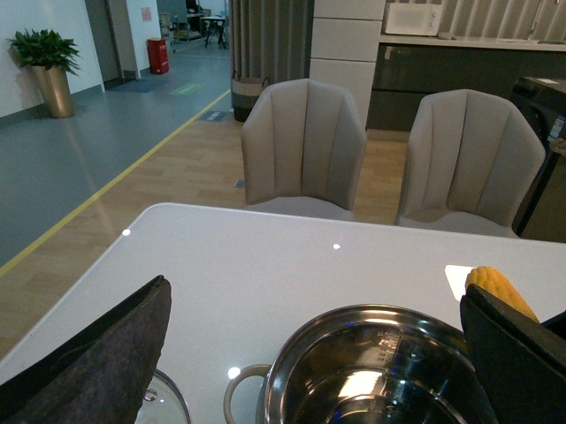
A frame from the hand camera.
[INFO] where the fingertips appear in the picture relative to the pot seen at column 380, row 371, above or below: above
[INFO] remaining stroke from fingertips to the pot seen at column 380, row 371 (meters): 0.18
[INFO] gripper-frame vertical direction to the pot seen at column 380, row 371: down
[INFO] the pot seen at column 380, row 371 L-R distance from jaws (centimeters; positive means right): 10
